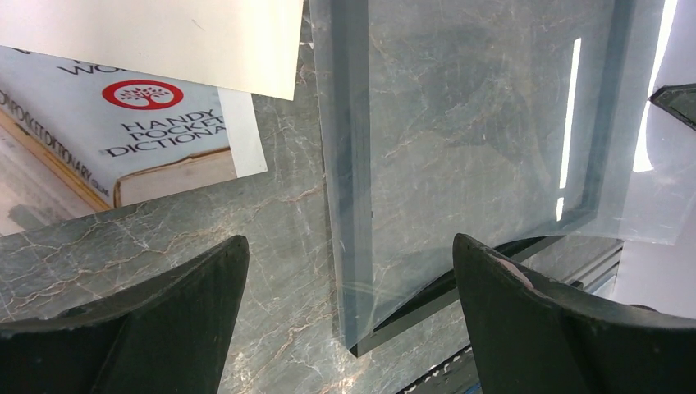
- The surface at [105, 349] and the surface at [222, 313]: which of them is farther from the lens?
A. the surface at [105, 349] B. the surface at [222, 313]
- B
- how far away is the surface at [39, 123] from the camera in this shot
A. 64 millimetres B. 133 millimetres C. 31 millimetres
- B
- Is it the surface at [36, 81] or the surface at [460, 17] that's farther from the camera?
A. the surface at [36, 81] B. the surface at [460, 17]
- B
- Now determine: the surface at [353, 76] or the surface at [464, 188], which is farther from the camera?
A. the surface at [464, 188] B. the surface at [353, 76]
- A
